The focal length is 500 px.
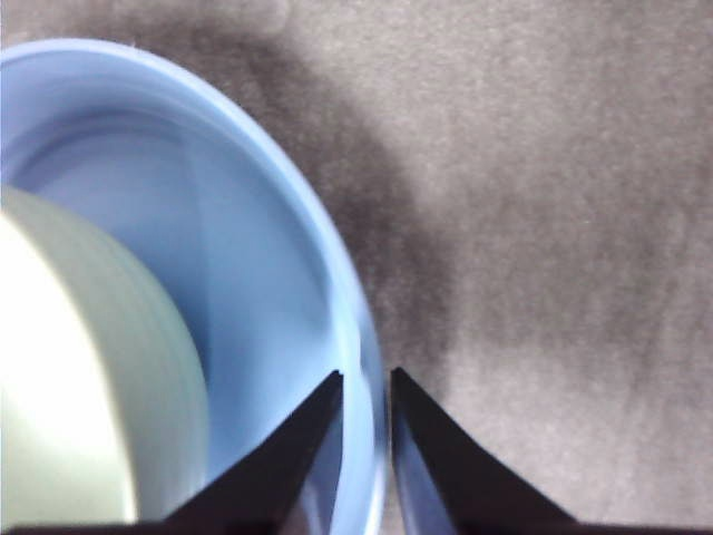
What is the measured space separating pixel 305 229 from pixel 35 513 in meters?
0.093

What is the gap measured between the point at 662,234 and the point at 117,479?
0.133 meters

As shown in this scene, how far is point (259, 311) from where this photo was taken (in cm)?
15.0

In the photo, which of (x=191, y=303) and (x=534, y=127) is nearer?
(x=534, y=127)

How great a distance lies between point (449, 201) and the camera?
134 millimetres

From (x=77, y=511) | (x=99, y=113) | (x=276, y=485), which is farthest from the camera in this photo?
(x=99, y=113)

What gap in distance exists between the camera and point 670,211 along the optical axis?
0.118 m

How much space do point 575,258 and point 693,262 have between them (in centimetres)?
2.5

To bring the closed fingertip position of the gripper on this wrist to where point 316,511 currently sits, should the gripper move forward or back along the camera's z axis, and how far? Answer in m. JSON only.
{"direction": "back", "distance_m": 0.034}

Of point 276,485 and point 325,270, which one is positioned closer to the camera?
point 276,485

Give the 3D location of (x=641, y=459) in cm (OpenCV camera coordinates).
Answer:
(6.8, 4.8, 12.4)

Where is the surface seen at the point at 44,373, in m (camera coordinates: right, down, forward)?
(-0.071, 0.024, 0.111)

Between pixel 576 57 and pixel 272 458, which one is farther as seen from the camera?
pixel 576 57

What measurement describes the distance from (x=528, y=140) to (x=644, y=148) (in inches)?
1.03

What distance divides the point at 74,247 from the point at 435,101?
0.316ft

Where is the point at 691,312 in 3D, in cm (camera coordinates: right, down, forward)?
(7.6, 1.1, 11.8)

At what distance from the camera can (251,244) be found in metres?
0.149

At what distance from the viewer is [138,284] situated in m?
0.133

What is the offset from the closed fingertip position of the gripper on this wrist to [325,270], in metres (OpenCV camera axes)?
(-0.012, -0.028, 0.014)

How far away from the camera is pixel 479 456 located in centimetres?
8.2

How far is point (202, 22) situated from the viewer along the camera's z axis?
15.3 cm

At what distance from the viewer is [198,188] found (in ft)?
0.503

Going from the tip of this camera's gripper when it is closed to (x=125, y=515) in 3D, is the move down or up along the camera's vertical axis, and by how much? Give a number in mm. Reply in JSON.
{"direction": "down", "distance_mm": 23}

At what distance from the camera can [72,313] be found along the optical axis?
0.107m

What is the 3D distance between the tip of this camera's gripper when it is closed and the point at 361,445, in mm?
19

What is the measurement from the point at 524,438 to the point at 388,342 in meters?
0.044

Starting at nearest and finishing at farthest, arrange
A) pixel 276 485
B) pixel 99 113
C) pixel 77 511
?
pixel 276 485 < pixel 77 511 < pixel 99 113
